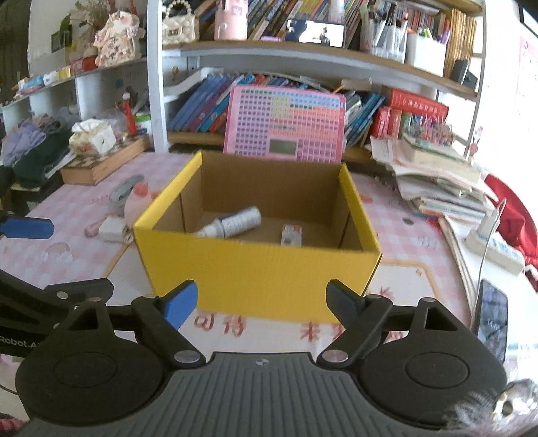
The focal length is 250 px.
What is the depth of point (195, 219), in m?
0.422
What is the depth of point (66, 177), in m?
0.544
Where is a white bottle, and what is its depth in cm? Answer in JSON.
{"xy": [235, 222], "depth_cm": 39.1}
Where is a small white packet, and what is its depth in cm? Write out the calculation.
Pixel: (291, 234)
Edge pixels: (281, 234), (302, 236)
Size in pixels = sqrt((302 - 281)^2 + (236 - 234)^2) = 21 px
Actual size: about 3.2 cm
Depth = focal length * actual size / size in pixels = 250 * 3.2 / 21 = 38.1 cm
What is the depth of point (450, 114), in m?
0.594
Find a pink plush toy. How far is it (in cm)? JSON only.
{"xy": [138, 198], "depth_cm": 35.8}
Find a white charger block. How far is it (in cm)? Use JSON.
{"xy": [112, 230], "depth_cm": 36.7}
